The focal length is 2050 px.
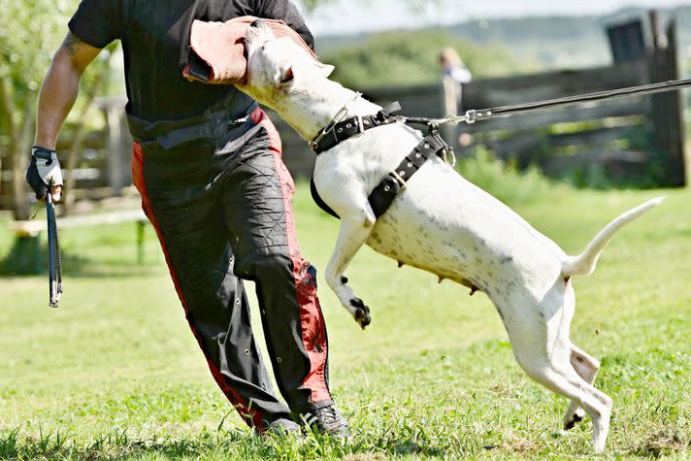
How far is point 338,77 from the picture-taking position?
55593 millimetres

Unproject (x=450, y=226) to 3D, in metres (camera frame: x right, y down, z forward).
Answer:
(0.39, -0.01, 7.61)

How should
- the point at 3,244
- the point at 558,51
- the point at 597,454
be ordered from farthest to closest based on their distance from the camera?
the point at 558,51, the point at 3,244, the point at 597,454

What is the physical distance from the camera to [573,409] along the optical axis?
8.52m

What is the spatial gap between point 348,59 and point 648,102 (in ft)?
91.2

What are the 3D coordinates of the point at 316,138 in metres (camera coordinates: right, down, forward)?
(-0.11, -0.36, 8.08)

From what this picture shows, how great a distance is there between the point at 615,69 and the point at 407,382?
23.5 meters

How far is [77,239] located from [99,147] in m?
14.9

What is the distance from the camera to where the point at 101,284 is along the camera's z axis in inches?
995

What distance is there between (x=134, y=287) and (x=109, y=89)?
57.0 ft

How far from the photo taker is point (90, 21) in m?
8.97

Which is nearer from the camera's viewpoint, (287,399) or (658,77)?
(287,399)

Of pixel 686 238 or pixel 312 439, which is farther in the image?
pixel 686 238

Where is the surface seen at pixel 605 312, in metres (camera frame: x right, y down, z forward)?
(1.99, 0.63, 15.73)

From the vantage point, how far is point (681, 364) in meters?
11.1

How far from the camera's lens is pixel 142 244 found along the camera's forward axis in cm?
2864

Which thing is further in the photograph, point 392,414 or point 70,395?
point 70,395

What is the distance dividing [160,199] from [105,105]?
38.4m

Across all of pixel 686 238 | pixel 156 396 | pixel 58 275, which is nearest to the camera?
pixel 58 275

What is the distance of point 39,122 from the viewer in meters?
9.29

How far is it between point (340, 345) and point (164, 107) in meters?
7.28

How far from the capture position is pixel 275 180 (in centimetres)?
909

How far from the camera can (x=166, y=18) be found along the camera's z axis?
8803 millimetres
